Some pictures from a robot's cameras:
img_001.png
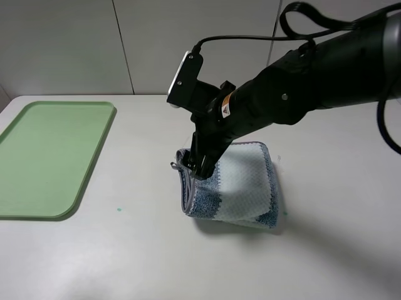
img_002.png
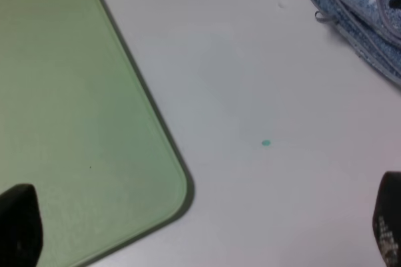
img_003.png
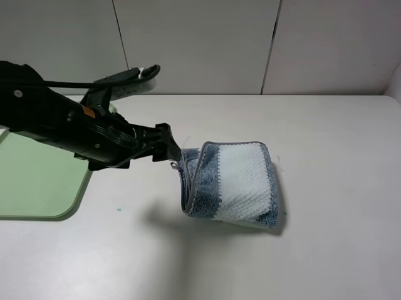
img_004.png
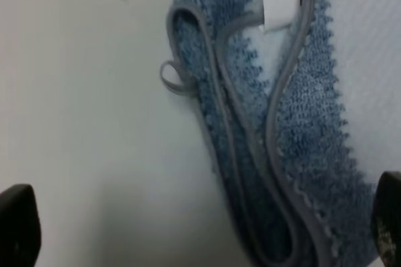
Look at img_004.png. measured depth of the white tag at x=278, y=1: 23 centimetres.
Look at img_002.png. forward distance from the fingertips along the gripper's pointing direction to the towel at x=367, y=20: 31 centimetres.
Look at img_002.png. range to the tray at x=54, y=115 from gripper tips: 37 centimetres.
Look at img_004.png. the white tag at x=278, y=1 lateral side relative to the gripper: Right.
